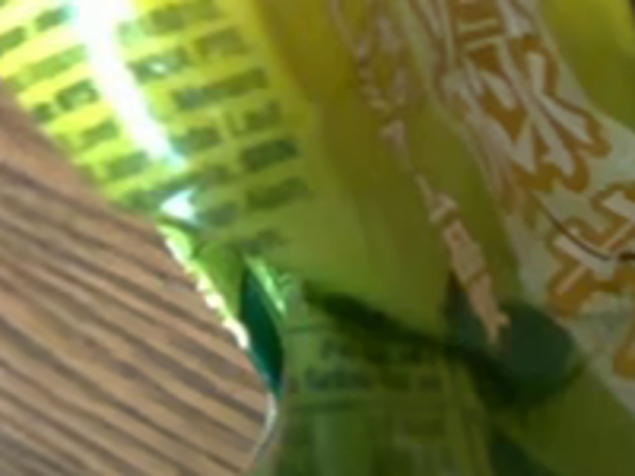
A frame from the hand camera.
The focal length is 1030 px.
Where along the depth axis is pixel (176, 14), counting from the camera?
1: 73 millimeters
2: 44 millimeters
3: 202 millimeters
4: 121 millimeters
1: 73 millimeters
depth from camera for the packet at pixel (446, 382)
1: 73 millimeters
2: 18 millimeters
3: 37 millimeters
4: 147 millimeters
1: 73 millimeters
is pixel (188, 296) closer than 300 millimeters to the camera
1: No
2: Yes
2: Yes
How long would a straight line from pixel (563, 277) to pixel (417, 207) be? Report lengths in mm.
14 millimeters.
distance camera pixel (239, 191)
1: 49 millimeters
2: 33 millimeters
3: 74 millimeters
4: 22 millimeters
3: 74 millimeters
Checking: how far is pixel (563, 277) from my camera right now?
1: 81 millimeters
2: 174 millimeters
1: 81 millimeters
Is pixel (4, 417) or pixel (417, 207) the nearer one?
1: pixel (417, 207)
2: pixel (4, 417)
1: pixel (417, 207)
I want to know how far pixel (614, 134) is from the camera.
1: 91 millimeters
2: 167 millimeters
1: 91 millimeters
